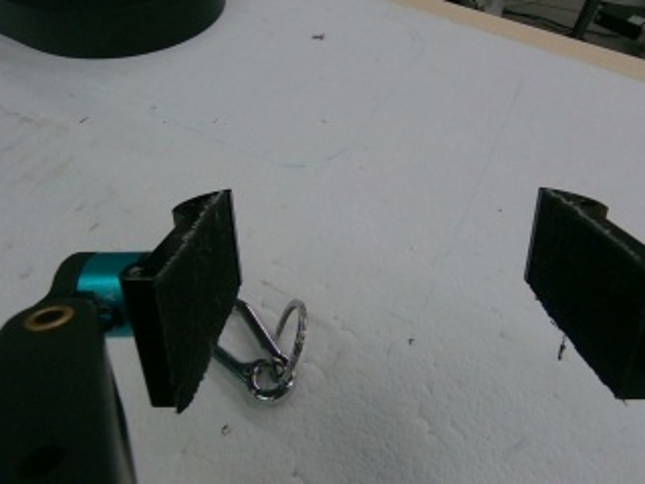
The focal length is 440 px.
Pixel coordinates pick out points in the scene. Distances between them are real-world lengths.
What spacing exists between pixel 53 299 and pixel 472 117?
23.9 centimetres

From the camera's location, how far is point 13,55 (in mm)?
283

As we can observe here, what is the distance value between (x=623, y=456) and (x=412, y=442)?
73 mm

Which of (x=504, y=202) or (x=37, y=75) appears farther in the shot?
(x=37, y=75)

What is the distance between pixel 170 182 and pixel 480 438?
176 mm

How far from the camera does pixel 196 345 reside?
0.290ft

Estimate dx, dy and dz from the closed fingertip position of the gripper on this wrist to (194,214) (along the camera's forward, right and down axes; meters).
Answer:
(-0.015, -0.043, -0.012)

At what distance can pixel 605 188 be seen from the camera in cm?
22.2

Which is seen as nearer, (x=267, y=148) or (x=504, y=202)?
(x=504, y=202)

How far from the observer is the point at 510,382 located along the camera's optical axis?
0.522 ft

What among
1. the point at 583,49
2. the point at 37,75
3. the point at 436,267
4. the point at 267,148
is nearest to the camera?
the point at 436,267

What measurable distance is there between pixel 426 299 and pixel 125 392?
11.8 cm

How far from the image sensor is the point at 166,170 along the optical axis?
224mm

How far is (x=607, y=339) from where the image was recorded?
8.2 cm

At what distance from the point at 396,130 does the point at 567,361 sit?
147mm

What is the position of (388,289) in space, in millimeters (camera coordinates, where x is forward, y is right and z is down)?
(183, 28, 20)

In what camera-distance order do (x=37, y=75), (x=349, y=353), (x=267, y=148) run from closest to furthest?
1. (x=349, y=353)
2. (x=267, y=148)
3. (x=37, y=75)

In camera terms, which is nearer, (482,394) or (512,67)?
(482,394)

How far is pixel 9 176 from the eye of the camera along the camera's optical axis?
0.22 m

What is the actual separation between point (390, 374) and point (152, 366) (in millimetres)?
103

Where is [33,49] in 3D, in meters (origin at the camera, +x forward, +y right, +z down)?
(0.287, -0.183, -0.122)

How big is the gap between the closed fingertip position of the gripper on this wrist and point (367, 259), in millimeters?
81

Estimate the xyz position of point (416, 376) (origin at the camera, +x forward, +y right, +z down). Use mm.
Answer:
(161, 35, 50)

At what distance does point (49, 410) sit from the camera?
0.177 feet

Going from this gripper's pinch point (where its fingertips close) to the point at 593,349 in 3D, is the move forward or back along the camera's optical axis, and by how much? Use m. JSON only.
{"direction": "back", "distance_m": 0.025}

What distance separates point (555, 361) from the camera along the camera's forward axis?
164 millimetres

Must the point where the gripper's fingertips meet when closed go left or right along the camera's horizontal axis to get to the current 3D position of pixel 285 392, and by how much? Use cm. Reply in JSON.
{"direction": "left", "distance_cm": 2.8}
